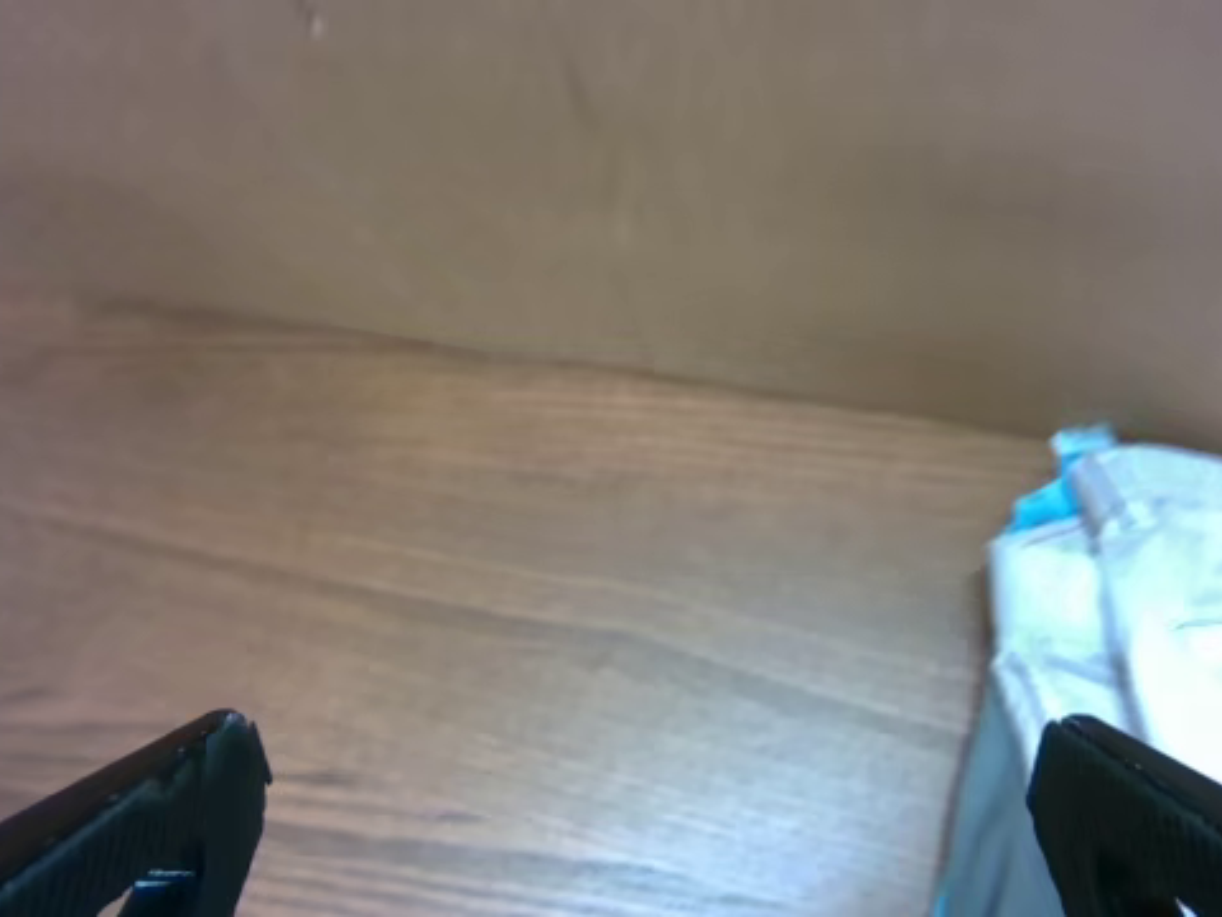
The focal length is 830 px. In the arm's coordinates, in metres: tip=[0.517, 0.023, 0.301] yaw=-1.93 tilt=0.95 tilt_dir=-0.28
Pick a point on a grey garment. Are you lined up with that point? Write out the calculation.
Grey garment: at (996, 877)
Going straight down, the gripper lands at: (725, 883)
Gap right in the image: about 0.104 m
Gap up in the image: about -0.001 m
Image right, in the arm's axes = (cos(yaw), sin(yaw)) = (cos(-1.93), sin(-1.93)) = (-0.352, -0.936)
Image up, in the arm's axes = (-sin(yaw), cos(yaw)) = (0.936, -0.352)
Move = gap right * image right + gap up * image up = 0.104 * (-0.352, -0.936) + (-0.001) * (0.936, -0.352) = (-0.038, -0.097) m
New position = tip + move = (0.517, 0.023) + (-0.038, -0.097) = (0.479, -0.074) m
Length of the move = sqrt((-0.038)^2 + (-0.097)^2) = 0.104 m
Lined up (within 0.02 m)? 0.104 >= 0.02, so no
